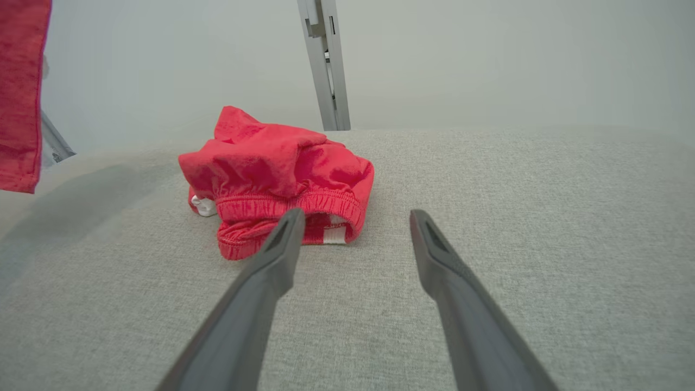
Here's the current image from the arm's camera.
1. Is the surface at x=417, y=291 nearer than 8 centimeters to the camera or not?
No.
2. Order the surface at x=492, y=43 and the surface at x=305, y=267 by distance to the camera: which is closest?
The surface at x=305, y=267.
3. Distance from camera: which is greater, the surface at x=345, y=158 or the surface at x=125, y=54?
The surface at x=125, y=54.
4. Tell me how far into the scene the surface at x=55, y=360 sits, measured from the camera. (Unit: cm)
Around 17.3 centimeters.
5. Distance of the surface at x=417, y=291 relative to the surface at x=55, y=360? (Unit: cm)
Around 25.5 centimeters.
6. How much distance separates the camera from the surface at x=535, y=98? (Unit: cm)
Around 58.8 centimeters.
